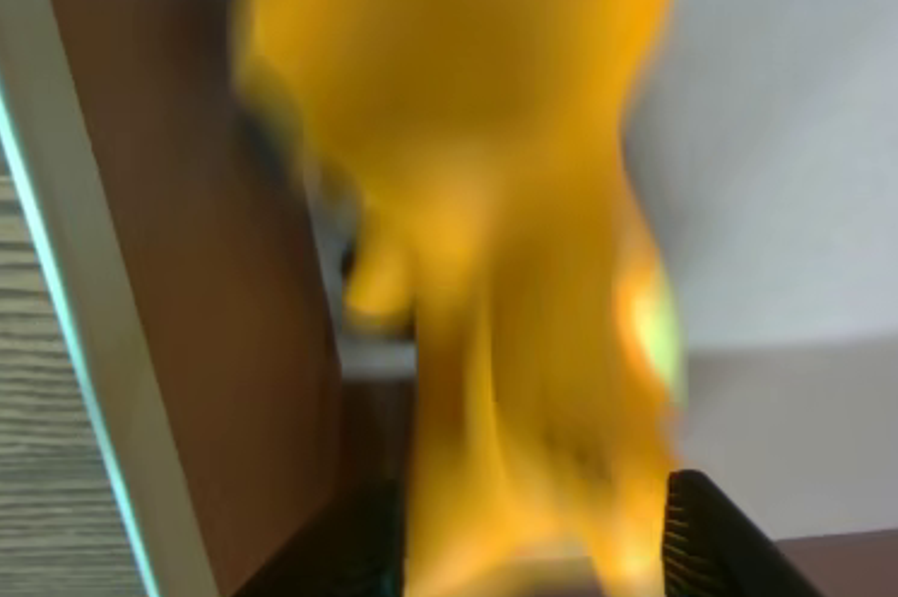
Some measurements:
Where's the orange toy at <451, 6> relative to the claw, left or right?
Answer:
Left, as far as I can tell.
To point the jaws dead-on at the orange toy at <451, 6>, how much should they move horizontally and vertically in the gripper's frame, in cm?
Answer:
Move 1.1 cm to the left and 5.2 cm up.
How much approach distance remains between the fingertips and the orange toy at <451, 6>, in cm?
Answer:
Something like 3.4 cm.
